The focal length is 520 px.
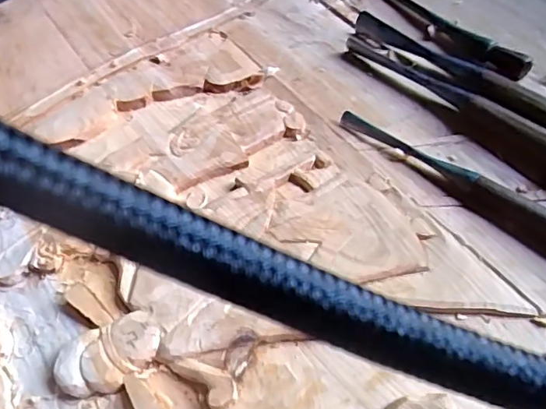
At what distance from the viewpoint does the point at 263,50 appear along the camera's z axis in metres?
0.380

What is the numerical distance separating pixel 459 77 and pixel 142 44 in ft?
0.723

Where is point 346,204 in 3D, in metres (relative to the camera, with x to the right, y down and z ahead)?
(0.041, 0.000, 0.290)

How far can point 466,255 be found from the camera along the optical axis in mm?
270

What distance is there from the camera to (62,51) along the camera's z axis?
14.81 inches

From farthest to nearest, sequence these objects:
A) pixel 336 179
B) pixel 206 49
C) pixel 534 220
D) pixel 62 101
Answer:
1. pixel 206 49
2. pixel 62 101
3. pixel 336 179
4. pixel 534 220

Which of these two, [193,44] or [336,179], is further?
[193,44]

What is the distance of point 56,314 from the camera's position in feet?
0.876

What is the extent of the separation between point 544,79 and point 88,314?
0.298 metres

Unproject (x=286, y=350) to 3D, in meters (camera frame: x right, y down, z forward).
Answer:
(0.006, 0.069, 0.245)

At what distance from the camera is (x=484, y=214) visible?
28.4 centimetres

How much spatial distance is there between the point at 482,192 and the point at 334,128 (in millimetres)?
96

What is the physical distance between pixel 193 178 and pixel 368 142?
10.8 centimetres

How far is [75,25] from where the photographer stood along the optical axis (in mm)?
399

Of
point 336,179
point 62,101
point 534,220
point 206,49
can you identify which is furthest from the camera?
point 206,49

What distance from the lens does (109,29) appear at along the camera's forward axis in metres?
0.392

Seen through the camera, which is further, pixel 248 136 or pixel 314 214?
pixel 248 136

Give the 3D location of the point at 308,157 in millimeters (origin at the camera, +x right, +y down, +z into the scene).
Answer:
(21, -28, 312)

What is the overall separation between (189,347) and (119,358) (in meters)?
0.034

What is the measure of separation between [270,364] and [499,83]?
0.216 m

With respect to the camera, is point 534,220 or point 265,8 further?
point 265,8

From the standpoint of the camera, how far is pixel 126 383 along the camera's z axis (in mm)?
238

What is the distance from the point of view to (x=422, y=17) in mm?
370
